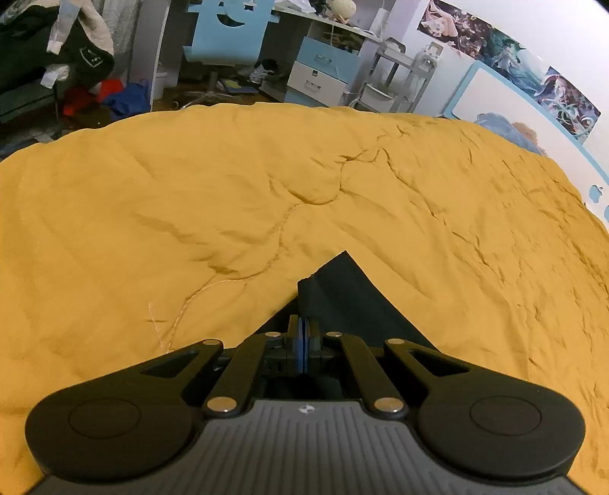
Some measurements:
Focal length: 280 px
(1) How far off is the blue chair at pixel (x=228, y=34) from whoever took this picture, in cm? Answer in a sentence.
Solution: The distance from the camera to the blue chair at pixel (x=228, y=34) is 101.0 cm.
(2) Distance to the spot at (x=495, y=73) exceeds distance to the spot at (x=405, y=232) by how much, in cm? Answer in a sentence.
Solution: The difference in camera distance, the spot at (x=495, y=73) minus the spot at (x=405, y=232), is 79.4 cm.
(3) Does the spot at (x=234, y=134) or the spot at (x=123, y=166) sit farther from the camera? Answer in a sentence.
Solution: Between the spot at (x=234, y=134) and the spot at (x=123, y=166), the one lying at greater depth is the spot at (x=234, y=134).
